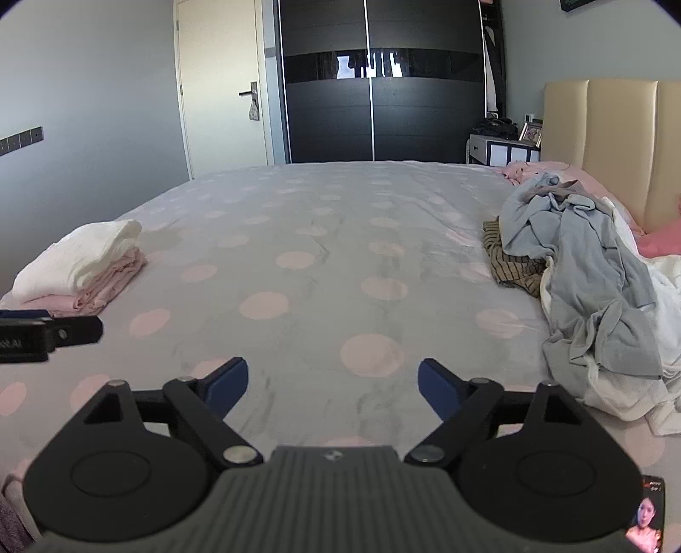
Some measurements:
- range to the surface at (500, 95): 6.2 feet
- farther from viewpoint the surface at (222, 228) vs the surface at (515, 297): the surface at (222, 228)
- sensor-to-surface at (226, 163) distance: 8.3 feet
